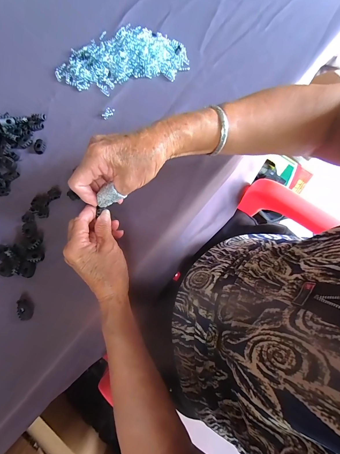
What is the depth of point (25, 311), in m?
0.295
